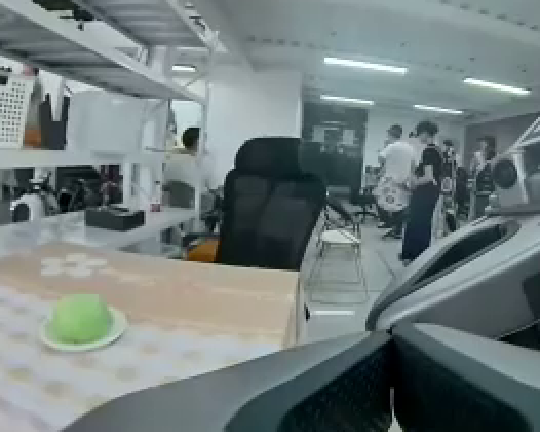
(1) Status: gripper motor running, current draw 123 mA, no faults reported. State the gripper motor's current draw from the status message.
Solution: The gripper motor's current draw is 123 mA.
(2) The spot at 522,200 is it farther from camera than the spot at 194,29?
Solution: No
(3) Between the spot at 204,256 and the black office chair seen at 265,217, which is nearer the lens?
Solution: The black office chair seen at 265,217
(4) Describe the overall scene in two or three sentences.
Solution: This is an indoor workspace with white walls and bright ceiling lights. A table with a green item on a plate is in the foreground, with metal shelving on the left and a black high-backed chair behind the table. Several people are standing in the background on the right, and grey and black robot parts fill the lower right.
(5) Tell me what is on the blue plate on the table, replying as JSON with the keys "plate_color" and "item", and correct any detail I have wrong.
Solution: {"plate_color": "white, not blue", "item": "a rounded green object"}
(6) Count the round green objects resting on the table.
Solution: There is one round green object on the table.
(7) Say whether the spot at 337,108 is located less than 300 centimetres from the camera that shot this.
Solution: No
